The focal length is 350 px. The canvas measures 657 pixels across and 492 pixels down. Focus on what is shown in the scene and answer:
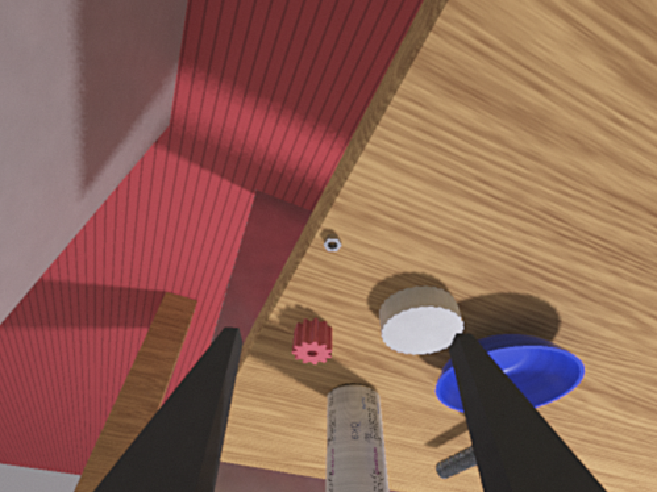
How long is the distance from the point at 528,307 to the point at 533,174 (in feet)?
0.378

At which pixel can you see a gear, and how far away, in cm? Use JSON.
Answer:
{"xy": [312, 341], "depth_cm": 25.7}

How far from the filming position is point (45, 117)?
466 mm

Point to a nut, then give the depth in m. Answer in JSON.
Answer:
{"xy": [335, 245], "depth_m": 0.222}

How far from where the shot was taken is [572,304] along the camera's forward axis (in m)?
0.259

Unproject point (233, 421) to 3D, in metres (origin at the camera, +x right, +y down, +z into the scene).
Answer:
(-0.112, 0.208, 0.402)

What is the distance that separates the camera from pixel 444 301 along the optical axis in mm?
240

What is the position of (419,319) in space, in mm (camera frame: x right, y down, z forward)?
(63, 51, 242)

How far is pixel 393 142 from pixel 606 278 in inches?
7.15

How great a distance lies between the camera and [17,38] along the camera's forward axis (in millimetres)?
378

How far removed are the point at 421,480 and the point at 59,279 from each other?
66.02 inches

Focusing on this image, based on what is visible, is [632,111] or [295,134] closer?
[632,111]

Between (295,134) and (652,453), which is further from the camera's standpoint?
(295,134)

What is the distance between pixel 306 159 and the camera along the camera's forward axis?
1148 mm

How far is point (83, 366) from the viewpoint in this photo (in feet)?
6.563

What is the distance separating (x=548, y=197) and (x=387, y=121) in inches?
4.06

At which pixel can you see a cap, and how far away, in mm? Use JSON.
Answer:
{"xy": [419, 320], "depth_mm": 243}

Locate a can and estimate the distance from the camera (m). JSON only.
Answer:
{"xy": [356, 467], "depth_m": 0.277}

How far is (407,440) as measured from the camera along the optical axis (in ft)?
1.406

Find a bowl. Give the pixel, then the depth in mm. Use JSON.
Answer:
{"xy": [523, 367], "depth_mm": 306}

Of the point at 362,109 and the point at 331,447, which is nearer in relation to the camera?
the point at 331,447

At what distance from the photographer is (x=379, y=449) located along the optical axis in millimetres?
296
